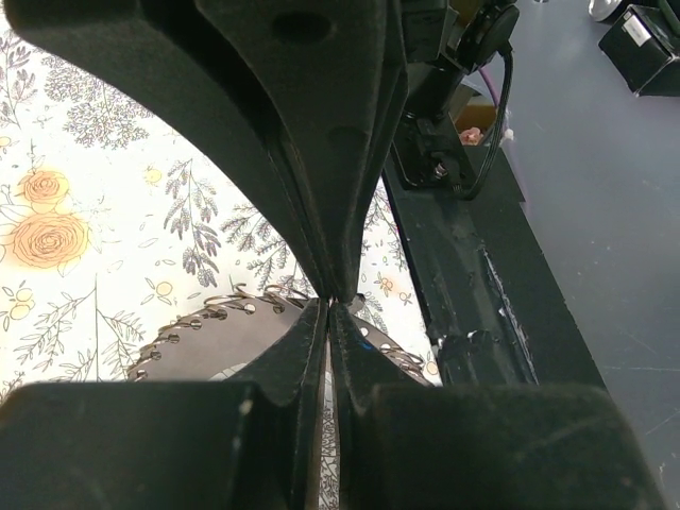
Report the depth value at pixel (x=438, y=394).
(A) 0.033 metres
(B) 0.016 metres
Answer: (A)
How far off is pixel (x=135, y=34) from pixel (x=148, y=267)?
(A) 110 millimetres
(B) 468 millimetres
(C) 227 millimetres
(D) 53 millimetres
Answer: (C)
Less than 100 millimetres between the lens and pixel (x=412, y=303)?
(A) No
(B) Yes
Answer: (A)
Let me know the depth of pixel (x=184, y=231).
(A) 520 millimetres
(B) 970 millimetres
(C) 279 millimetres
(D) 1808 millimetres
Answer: (C)
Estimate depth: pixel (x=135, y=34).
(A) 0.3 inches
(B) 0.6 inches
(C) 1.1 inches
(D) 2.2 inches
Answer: (D)
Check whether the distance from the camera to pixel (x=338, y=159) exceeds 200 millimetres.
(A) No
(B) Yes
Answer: (A)
